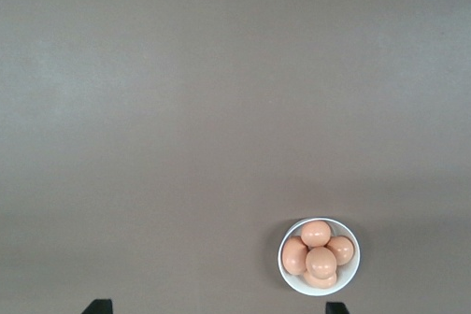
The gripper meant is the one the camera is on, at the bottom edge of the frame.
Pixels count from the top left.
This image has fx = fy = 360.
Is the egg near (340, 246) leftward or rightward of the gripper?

right

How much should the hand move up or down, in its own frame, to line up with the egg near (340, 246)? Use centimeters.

7.8 centimeters down

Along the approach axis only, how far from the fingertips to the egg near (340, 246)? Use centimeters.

approx. 34.2 centimeters

